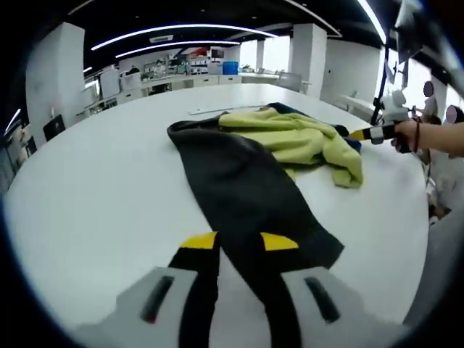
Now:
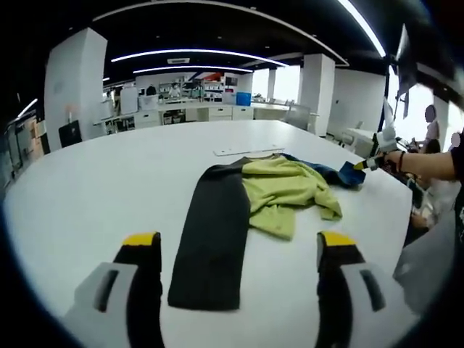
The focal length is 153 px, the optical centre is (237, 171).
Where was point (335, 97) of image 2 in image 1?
[327, 67]
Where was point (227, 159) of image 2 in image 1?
[202, 116]
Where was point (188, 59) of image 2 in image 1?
[171, 36]
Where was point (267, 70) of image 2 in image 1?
[255, 42]
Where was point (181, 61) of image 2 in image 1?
[164, 38]
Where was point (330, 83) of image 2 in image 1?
[322, 53]
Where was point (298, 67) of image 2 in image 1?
[287, 37]
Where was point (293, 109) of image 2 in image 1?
[284, 78]
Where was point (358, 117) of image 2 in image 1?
[352, 87]
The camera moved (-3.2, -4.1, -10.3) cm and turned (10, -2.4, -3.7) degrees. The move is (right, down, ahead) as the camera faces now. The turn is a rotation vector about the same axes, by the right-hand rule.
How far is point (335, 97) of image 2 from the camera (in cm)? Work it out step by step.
Same point in image 1: (327, 67)
Lens distortion: too large to triangulate
Depth: about 384.3 cm
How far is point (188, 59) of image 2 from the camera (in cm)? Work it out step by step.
Same point in image 1: (171, 36)
Lens distortion: too large to triangulate
Depth: about 425.0 cm
